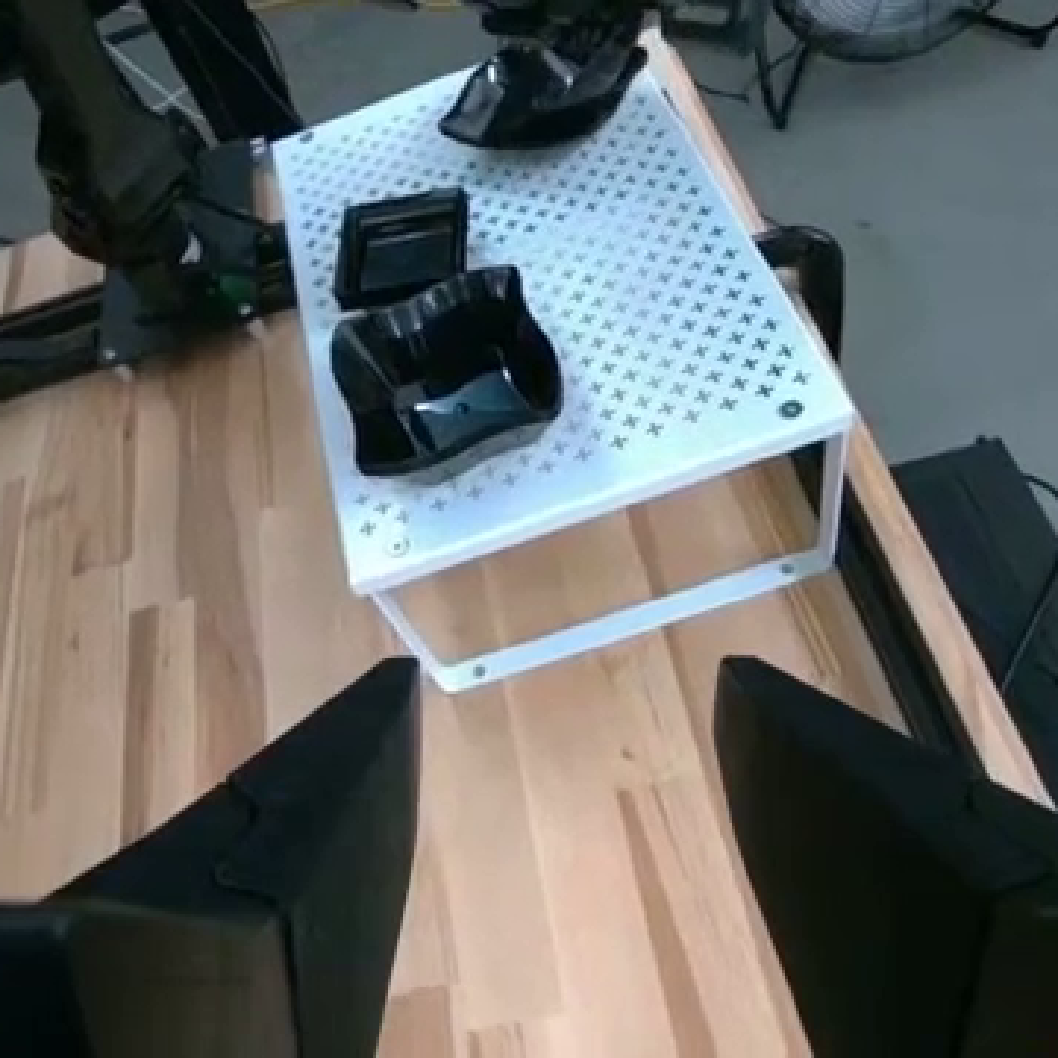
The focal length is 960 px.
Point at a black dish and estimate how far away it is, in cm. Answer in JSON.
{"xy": [445, 362], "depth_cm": 43.1}
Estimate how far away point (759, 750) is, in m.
0.09
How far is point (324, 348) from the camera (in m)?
0.47
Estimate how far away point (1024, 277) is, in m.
1.58
